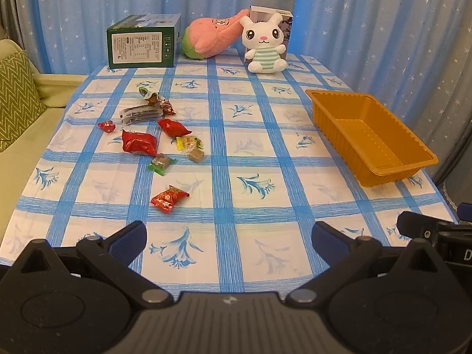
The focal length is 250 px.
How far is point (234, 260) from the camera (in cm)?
29.1
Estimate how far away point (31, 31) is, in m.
0.933
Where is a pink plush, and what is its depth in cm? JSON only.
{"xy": [206, 36], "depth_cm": 69.7}
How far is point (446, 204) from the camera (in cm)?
38.6
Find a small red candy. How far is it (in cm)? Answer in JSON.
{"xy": [143, 144], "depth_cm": 39.8}
